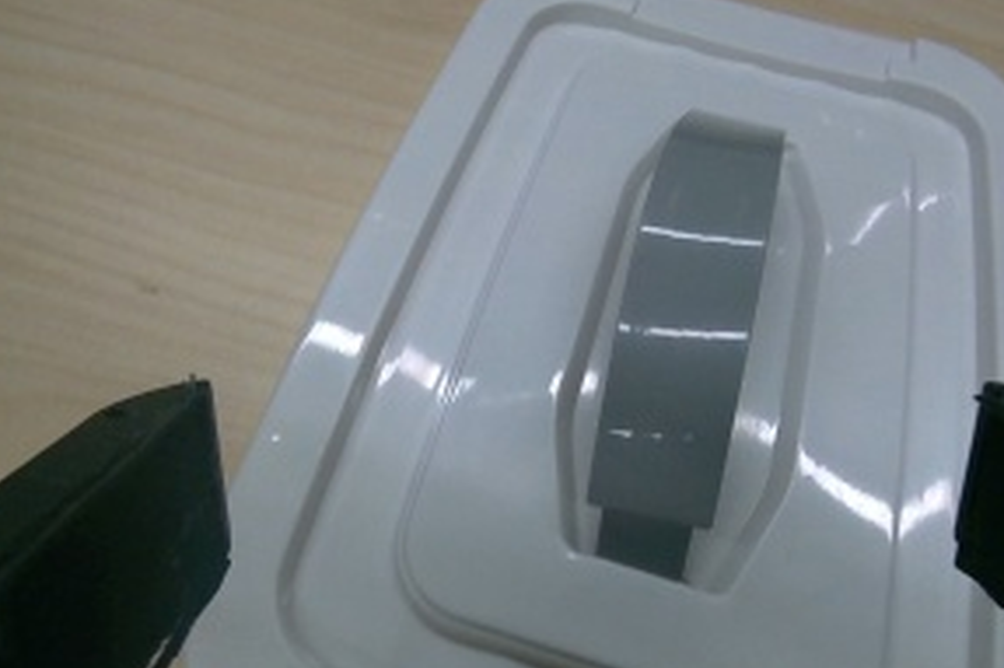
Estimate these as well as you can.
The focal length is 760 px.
### If a robot that mixes up left and right were told to grab the one on the left in this view, which of the grey handle or the white lid would it grab?
the grey handle

### If the grey handle and the white lid traded places in a tray, with the grey handle moving to where the white lid is, which way in the image would the grey handle move, right or left?
left

### Trimming the picture strip by strip from its top, does the grey handle survive longer than the white lid?
no

